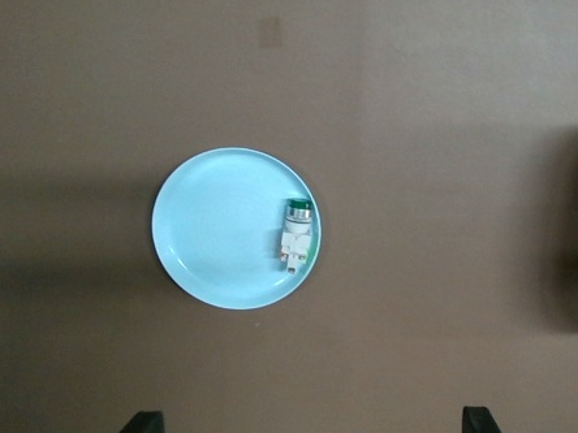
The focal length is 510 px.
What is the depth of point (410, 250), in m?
0.593
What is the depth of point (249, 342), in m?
0.612
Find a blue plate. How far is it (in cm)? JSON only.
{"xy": [220, 206], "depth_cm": 56.5}
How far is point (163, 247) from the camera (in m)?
0.563
